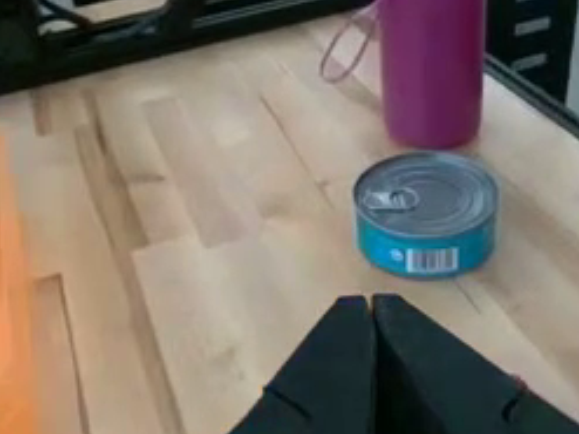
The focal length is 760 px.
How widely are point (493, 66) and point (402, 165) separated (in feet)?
0.702

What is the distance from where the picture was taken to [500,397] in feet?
0.244

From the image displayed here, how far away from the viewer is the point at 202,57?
2.317 ft

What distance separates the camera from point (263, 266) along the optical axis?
46.0 cm

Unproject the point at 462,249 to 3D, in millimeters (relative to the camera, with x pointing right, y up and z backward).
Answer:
(97, -18, -423)

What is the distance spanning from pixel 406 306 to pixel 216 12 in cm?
69.3

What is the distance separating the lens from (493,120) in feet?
1.851

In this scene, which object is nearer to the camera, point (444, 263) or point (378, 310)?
point (378, 310)

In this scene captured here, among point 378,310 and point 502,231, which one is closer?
point 378,310

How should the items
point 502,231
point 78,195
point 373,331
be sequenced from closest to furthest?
1. point 373,331
2. point 502,231
3. point 78,195

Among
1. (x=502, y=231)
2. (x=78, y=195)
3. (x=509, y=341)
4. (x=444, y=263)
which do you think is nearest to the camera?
(x=509, y=341)

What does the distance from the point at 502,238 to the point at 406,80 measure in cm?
12.9

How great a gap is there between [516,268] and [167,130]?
0.988 feet

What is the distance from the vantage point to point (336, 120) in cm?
58.9

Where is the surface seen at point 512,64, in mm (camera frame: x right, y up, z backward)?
(255, 175, -859)

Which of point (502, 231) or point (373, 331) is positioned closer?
point (373, 331)

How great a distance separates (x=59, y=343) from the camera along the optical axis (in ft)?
1.394

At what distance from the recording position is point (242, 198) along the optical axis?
51.9 cm

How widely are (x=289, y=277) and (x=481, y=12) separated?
216 mm

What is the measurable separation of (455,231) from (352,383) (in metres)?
0.353

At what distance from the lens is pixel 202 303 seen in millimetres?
439

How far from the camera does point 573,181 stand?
49.4 cm

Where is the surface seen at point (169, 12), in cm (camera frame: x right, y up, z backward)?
(-11.1, 19.1, -70.6)
